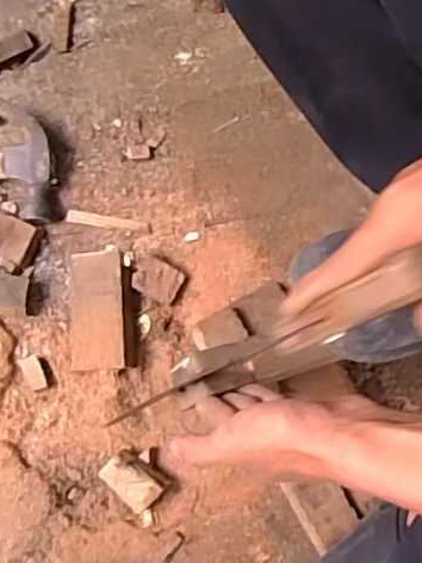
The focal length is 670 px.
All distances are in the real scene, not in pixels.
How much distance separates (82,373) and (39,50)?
366mm

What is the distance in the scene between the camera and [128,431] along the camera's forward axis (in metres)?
0.68

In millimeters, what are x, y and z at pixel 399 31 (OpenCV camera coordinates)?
(86, -113, 302)

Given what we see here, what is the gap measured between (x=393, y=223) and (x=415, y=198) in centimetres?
1.4

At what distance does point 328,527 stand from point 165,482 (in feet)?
0.56

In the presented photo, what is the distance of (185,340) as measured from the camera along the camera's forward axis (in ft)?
2.29

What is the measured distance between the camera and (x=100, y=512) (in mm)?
656

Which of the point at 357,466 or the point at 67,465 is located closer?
the point at 357,466

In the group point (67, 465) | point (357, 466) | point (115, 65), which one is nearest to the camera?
point (357, 466)

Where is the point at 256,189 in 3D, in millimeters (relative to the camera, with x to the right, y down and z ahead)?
(51, -98, 720)

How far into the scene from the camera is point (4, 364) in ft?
2.24

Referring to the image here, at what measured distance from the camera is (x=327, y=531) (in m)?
0.55

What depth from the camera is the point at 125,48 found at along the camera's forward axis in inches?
29.82

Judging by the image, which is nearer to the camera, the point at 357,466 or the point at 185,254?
the point at 357,466

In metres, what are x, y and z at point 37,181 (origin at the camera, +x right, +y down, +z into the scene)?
(-0.174, -0.100, 0.701)

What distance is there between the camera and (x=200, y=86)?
0.75 m

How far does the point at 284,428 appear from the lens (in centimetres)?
36.4

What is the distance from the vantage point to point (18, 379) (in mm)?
684

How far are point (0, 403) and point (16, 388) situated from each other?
0.02m

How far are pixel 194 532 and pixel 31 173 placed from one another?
0.39 metres

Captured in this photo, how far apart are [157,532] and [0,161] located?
1.322 ft

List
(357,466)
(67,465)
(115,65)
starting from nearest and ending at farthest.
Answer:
1. (357,466)
2. (67,465)
3. (115,65)
